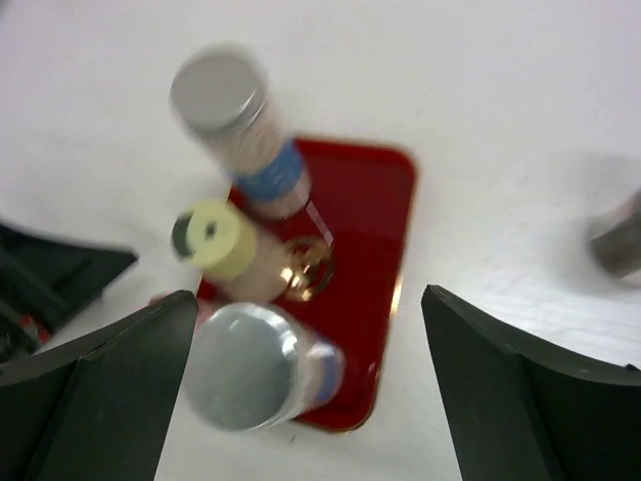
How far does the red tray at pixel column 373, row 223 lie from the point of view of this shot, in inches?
14.0 in
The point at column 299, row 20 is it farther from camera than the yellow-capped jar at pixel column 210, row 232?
yes
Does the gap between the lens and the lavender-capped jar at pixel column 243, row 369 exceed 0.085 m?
yes
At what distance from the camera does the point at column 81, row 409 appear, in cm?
7.8 cm
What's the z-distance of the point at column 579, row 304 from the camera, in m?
0.303 m
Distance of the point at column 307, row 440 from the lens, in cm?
30.9 cm
